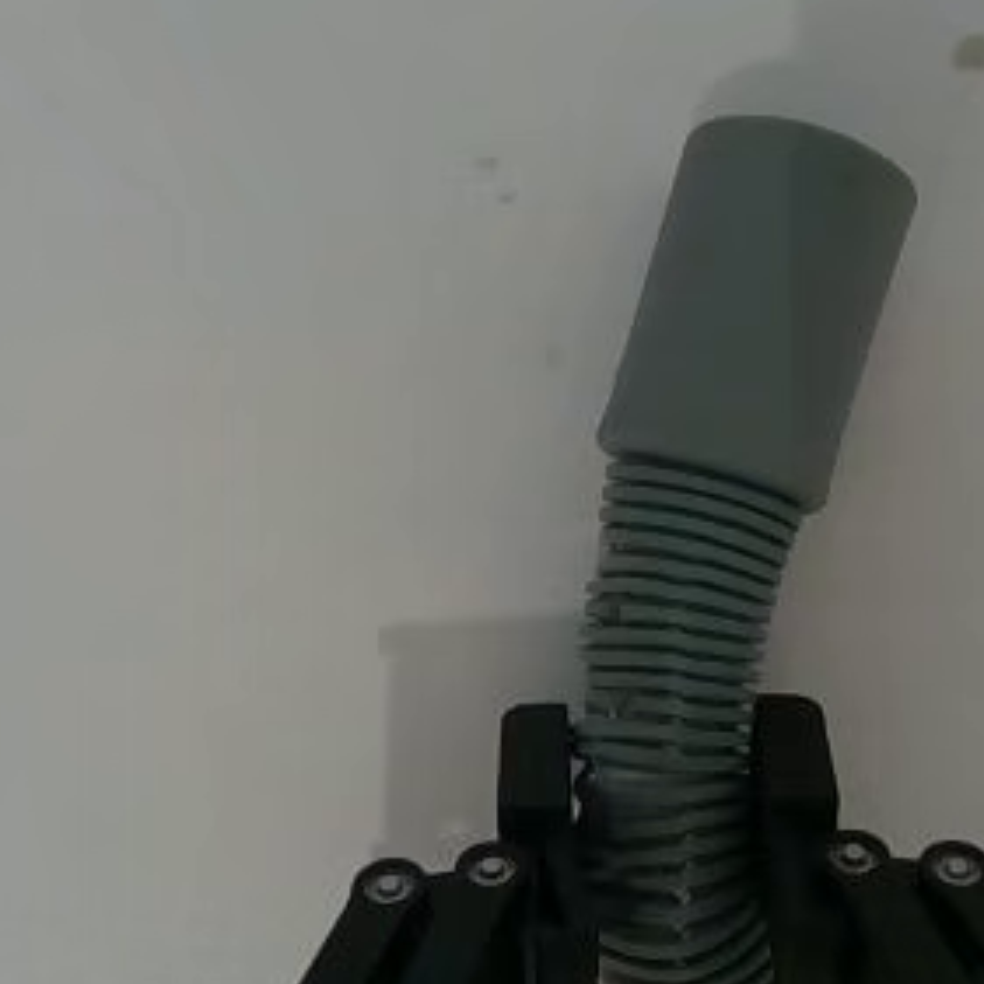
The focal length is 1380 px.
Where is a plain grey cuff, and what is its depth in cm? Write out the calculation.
Position in the image: (761, 292)
Edge pixels: (711, 470), (814, 127)
Apparent size = sqrt((814 - 711)**2 + (470 - 127)**2) = 358 px
True size ~ 3.8 cm
Distance = focal length * true size / apparent size = 1380 * 3.8 / 358 = 14.6 cm
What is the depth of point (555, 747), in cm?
16.4
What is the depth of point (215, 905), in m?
0.167
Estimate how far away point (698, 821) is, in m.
0.163
